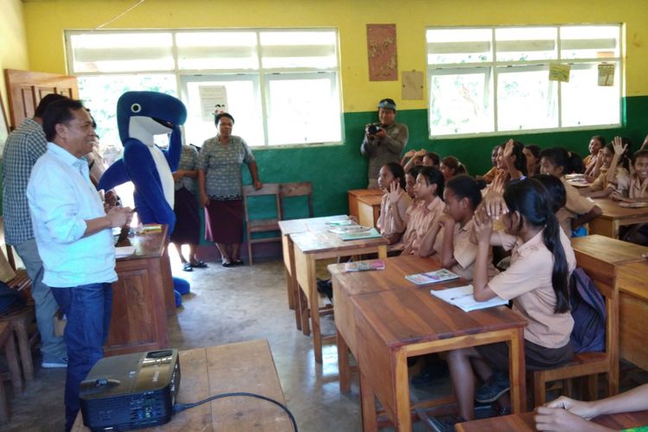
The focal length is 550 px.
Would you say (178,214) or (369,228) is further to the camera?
(178,214)

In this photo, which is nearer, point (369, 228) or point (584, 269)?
point (584, 269)

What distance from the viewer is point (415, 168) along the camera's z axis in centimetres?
365

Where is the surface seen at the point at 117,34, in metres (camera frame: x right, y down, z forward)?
(-2.14, -1.88, 5.63)

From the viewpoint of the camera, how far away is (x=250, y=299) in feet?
14.7

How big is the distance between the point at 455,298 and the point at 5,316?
2480 millimetres

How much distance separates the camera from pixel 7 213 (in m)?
3.04

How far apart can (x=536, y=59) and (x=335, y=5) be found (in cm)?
260

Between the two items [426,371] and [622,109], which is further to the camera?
[622,109]

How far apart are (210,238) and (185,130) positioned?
1205 millimetres

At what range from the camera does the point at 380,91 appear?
6223mm

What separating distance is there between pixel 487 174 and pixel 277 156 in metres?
2.33

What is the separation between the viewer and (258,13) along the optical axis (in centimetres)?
581

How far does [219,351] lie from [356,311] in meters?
0.57

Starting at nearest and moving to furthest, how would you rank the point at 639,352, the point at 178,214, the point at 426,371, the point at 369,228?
the point at 639,352 < the point at 426,371 < the point at 369,228 < the point at 178,214

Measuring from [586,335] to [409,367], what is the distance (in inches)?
37.1

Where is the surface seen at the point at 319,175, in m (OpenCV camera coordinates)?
(-0.05, -0.46, 6.24)

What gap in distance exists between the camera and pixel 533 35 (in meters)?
6.62

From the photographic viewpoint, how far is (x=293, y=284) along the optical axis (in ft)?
12.8

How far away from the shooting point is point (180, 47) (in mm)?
5758

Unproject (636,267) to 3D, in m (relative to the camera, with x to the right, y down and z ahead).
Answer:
(1.26, 0.21, 2.20)

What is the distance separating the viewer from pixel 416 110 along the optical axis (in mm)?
6348

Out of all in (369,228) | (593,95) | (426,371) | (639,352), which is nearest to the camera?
(639,352)
